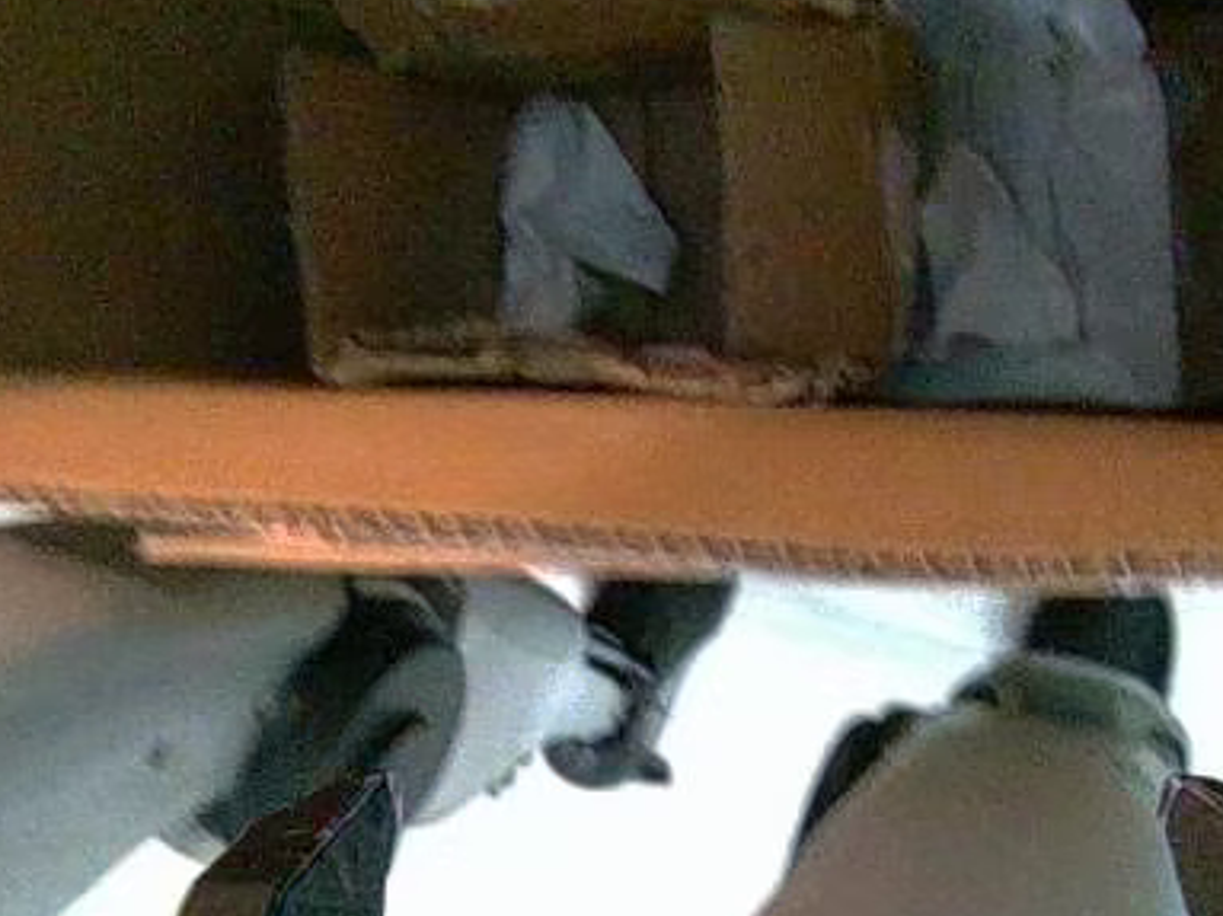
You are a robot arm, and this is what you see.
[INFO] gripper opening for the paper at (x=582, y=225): 2.3 inches.
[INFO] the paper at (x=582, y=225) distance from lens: 18.1 inches.
